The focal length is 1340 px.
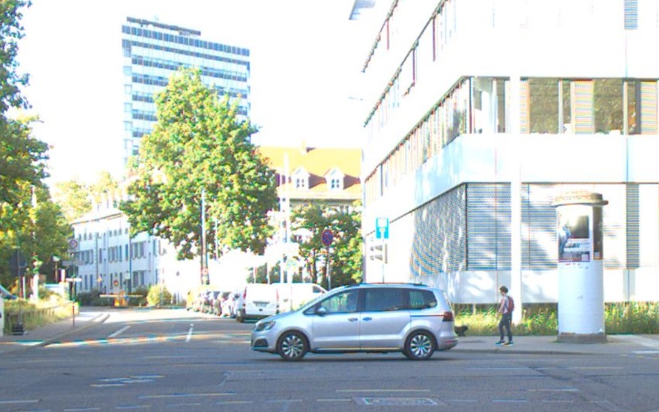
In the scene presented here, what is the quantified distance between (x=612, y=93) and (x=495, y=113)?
7960mm

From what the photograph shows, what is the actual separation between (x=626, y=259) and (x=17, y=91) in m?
22.7

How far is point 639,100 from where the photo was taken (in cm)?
5003

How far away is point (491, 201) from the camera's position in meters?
49.4

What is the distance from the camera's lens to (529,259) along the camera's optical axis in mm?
49360

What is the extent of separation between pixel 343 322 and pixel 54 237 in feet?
105

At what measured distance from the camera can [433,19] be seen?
58.7 meters

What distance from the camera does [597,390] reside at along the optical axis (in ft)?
67.5

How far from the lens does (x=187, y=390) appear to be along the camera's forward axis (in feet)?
70.6

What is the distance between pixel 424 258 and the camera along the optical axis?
6199 cm

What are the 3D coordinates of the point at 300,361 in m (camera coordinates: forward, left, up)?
(29.74, 0.63, -3.29)

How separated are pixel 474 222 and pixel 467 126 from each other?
134 inches

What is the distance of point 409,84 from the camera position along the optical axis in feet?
221

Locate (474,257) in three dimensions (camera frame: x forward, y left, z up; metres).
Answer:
(49.25, -5.36, -1.80)

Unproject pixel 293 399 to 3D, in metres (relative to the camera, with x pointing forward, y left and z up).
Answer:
(19.12, 0.52, -2.62)

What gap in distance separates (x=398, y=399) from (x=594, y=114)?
1502 inches

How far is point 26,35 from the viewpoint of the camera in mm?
39218

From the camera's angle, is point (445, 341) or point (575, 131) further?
point (575, 131)

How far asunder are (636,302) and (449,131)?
12872mm
